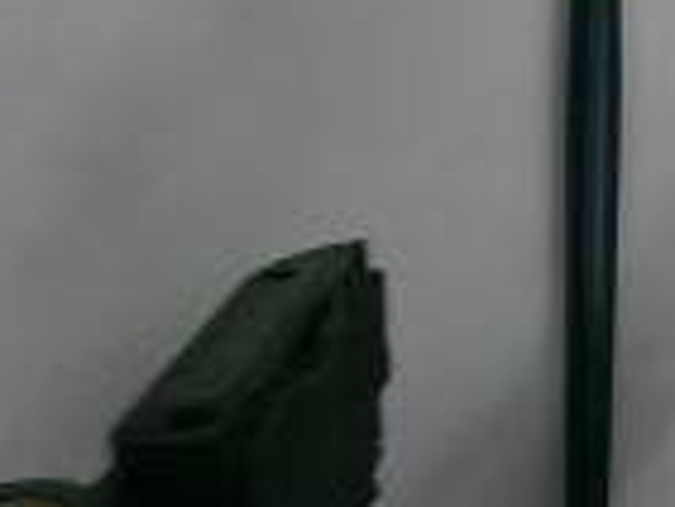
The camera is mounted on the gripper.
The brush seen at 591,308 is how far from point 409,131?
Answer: Best guess: 1.5 inches.
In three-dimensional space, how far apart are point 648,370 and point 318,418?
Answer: Somewhere around 3.0 inches.
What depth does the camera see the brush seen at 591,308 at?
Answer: Estimated at 5.8 inches.
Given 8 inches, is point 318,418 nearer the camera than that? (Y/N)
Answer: Y
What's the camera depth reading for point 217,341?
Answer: Maybe 3.4 inches.
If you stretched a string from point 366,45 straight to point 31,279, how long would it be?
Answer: roughly 2.3 inches
